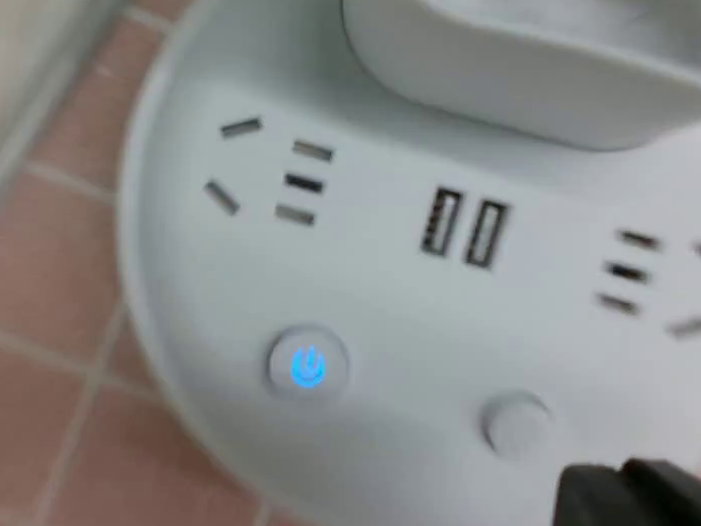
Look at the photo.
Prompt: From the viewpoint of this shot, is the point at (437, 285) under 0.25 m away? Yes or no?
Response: yes

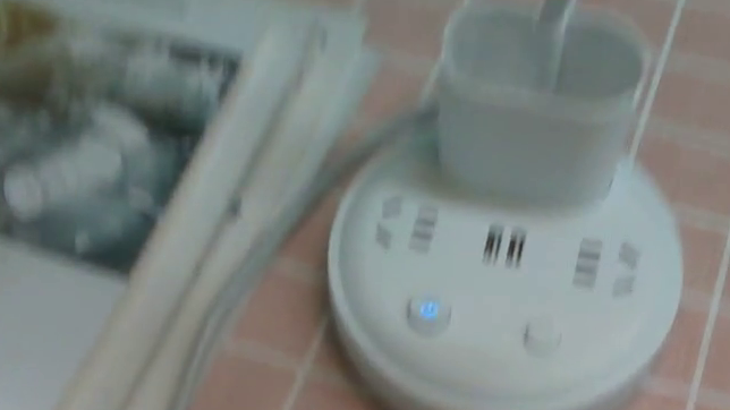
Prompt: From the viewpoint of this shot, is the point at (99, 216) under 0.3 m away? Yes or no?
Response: no

